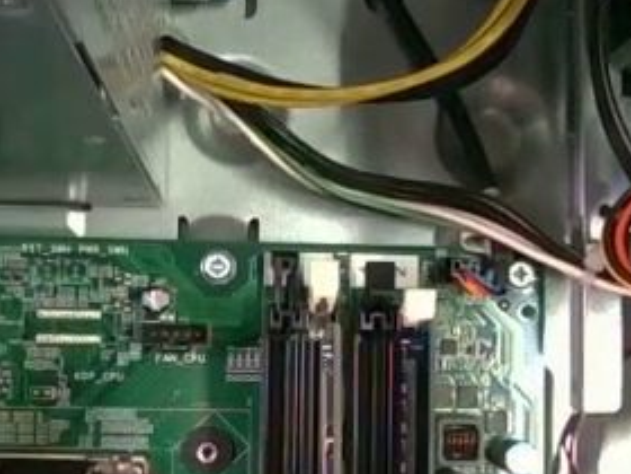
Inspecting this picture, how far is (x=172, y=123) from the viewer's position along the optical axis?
0.736 feet

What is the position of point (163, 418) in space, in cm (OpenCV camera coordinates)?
(-3.6, 4.2, 20.6)

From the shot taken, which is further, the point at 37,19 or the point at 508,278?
the point at 508,278

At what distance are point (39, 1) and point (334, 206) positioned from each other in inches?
5.67

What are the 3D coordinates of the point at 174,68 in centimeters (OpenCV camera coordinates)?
(-3.1, -3.7, 20.0)

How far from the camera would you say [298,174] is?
0.21 m

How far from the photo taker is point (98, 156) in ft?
0.52

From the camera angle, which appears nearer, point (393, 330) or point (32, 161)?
point (32, 161)

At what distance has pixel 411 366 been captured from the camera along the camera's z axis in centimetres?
19.8

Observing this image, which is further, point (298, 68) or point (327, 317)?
point (298, 68)

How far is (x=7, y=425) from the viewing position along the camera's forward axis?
202 mm

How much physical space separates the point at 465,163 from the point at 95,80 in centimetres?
13.4

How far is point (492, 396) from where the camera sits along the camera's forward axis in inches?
8.40

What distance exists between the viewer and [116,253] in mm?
209

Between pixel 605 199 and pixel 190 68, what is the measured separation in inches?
4.25

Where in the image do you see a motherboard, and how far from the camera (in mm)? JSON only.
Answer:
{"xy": [131, 350], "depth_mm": 207}

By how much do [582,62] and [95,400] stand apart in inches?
5.77

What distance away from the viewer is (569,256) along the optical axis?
0.682 ft
